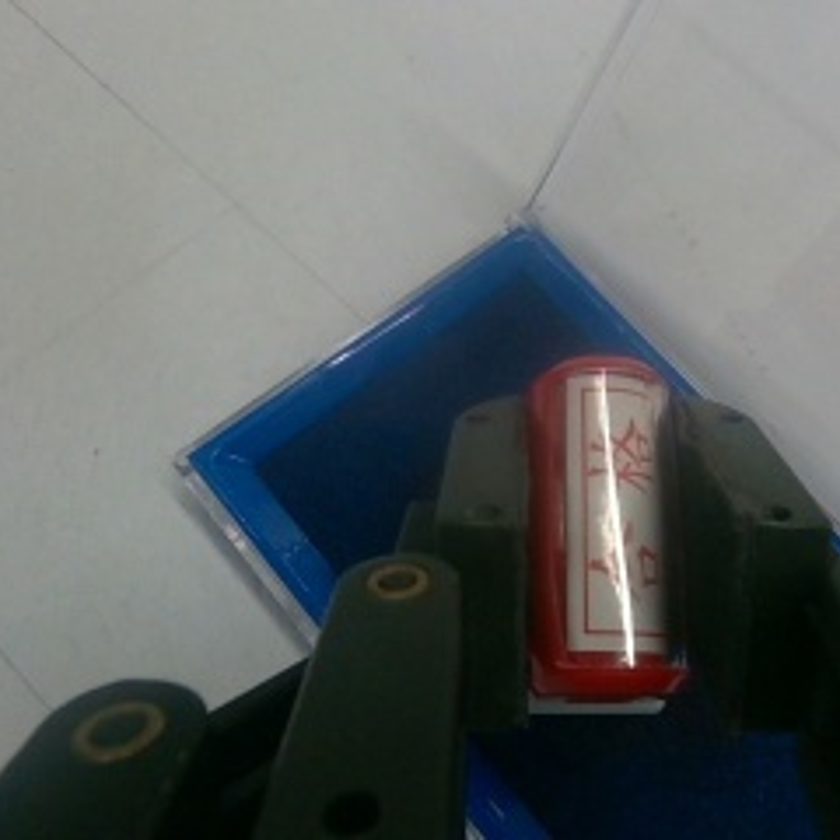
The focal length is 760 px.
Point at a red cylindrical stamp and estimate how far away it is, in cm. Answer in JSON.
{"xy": [596, 400], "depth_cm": 10.1}
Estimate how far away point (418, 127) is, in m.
0.188
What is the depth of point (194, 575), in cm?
14.5
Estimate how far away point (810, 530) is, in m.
0.074
